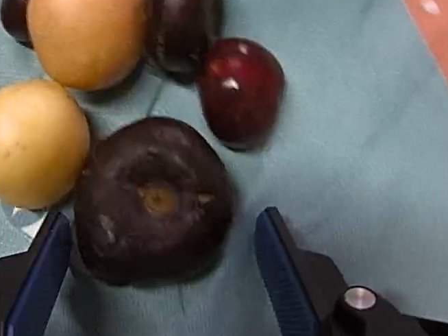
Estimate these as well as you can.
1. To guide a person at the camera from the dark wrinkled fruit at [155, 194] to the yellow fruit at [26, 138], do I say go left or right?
left
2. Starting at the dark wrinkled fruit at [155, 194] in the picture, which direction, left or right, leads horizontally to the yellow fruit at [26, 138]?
left
